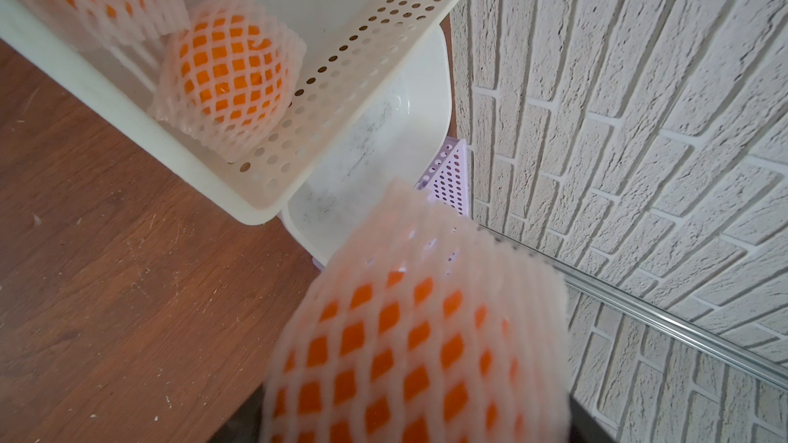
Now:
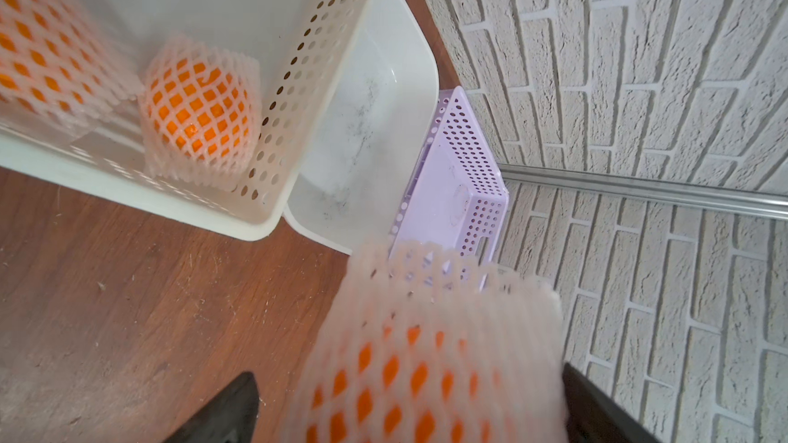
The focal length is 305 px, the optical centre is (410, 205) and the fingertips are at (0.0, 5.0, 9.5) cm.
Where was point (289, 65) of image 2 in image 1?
[326, 60]
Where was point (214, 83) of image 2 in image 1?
[262, 51]
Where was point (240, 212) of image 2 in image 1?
[239, 188]
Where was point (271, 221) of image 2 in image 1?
[272, 209]
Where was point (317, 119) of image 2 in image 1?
[348, 122]
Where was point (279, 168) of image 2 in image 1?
[293, 157]
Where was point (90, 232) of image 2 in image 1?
[50, 154]
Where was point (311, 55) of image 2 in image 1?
[353, 60]
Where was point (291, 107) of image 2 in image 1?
[321, 101]
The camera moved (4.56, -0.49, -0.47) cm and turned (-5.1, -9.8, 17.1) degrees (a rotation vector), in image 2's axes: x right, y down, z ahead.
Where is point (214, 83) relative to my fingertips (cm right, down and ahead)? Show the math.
Match in image 1: (262, 51)
Lens distortion: small
Corrected for the turn = (262, 51) rotated by (5.1, 9.8, -17.1) degrees = (277, 71)
Disparity in x = 277 - 214 = 63 px
Pixels from centre = 277 - 410 = -133 px
Depth = (focal length · move right - pixels from centre · move ahead) / disparity = (305 · 4.56 - (-133) · (-0.47)) / 63 = (1390.8 - 62.51) / 63 = 1328.29 / 63 = 21.1 cm
Right of the camera ≈ -13.6 cm
Down from the camera ≈ -8.0 cm
From the fingertips = (right, down, depth) - fingertips = (-13.6, -8.0, 21.1) - (0.0, 5.0, 9.5) = (-13.6, -13.0, 11.6) cm
Is that point where the fingertips would close? no
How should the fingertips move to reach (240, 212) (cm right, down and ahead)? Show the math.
Match in image 1: (239, 188)
Lens distortion: small
Corrected for the turn = (239, 188) rotated by (5.1, 9.8, -17.1) degrees = (300, 203)
Disparity in x = 300 - 240 = 60 px
Pixels from centre = 300 - 410 = -110 px
Depth = (focal length · move right - pixels from centre · move ahead) / disparity = (305 · 4.56 - (-110) · (-0.47)) / 60 = (1390.8 - 51.7) / 60 = 1339.1 / 60 = 22.3 cm
Right of the camera = (x - centre x) · depth / focal length = (240 - 410) · 22.3 / 305 = -12.4 cm
Down from the camera = (y - centre y) · depth / focal length = (212 - 205) · 22.3 / 305 = 0.5 cm
From the fingertips = (right, down, depth) - fingertips = (-12.4, 0.5, 22.3) - (0.0, 5.0, 9.5) = (-12.4, -4.5, 12.8) cm
Is that point where the fingertips would close? no
